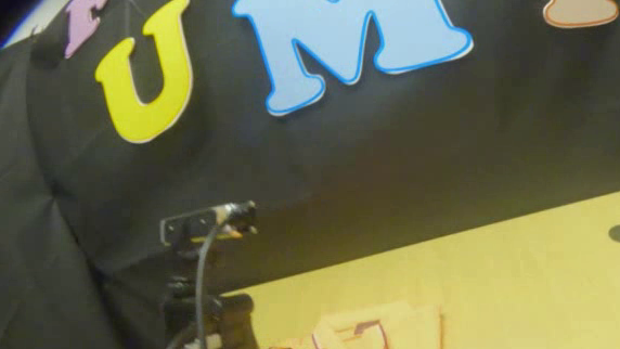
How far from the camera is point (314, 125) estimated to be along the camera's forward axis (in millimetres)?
395

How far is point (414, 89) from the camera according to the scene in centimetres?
34.6

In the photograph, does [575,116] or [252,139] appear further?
[252,139]

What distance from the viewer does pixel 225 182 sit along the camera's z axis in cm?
46.0

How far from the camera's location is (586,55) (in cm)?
26.8

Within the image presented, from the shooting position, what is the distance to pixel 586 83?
0.927 ft

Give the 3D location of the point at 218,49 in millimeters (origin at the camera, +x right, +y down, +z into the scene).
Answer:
(-125, -169, 386)

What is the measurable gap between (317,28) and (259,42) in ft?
0.219

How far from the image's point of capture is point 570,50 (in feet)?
0.896

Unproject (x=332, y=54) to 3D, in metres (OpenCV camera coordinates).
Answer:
(0.011, -0.142, 0.351)

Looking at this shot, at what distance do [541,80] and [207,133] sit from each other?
390mm

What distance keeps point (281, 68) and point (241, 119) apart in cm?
8.2

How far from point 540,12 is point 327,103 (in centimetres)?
24.6

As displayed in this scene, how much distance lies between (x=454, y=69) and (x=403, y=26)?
75 mm

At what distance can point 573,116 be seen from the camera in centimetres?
30.5

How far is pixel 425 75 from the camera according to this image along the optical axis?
1.099 ft

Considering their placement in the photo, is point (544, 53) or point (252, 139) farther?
point (252, 139)

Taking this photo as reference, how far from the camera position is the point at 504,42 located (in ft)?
0.964

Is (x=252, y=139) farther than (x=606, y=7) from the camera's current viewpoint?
Yes

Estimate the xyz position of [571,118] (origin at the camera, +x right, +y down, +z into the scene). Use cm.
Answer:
(27.7, -8.9, 30.6)

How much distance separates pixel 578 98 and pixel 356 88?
24.4 cm
